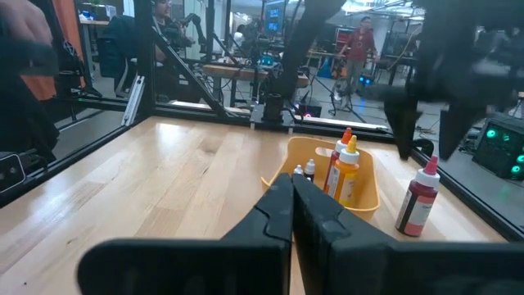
Compute the real length of the maroon food coloring bottle. Report lengths in cm. Tell me briefly.
Estimated 11.9 cm.

